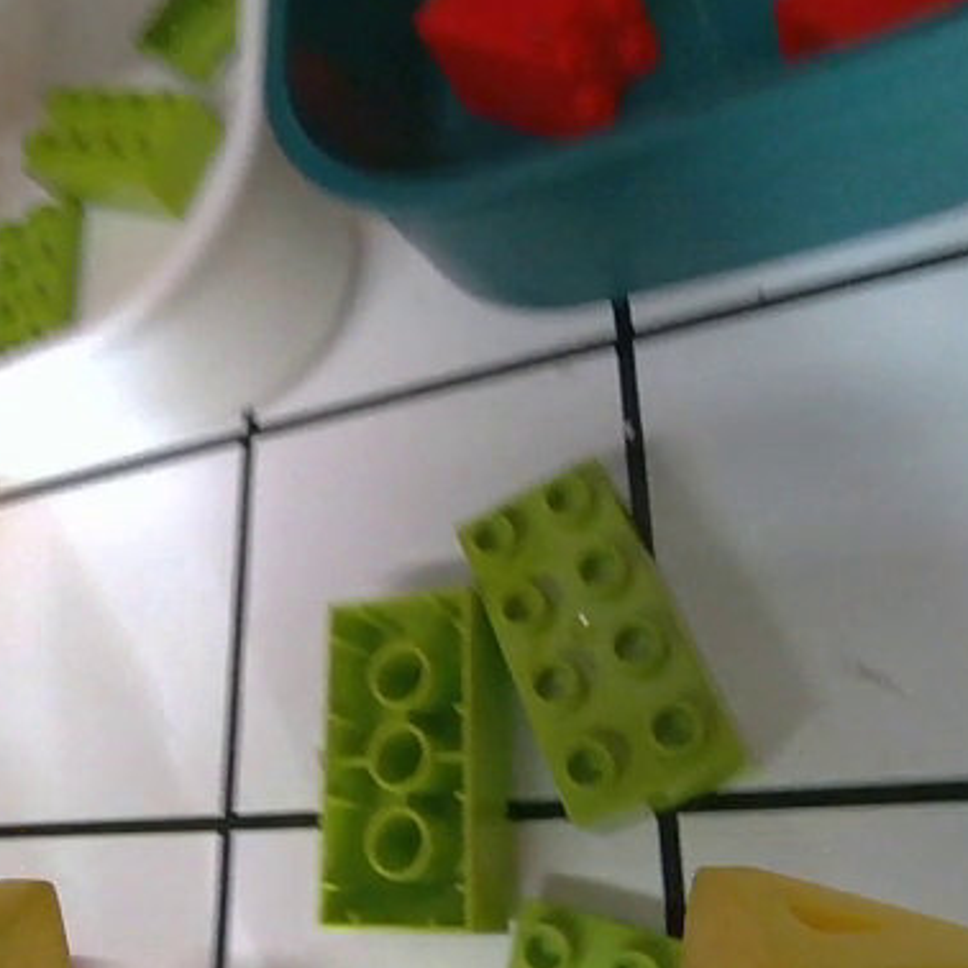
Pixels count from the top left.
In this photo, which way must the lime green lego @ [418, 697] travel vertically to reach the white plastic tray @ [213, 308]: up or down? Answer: up
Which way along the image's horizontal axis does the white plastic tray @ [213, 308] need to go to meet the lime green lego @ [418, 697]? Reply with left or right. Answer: right
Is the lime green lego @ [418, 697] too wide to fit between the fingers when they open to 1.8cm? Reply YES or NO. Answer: YES
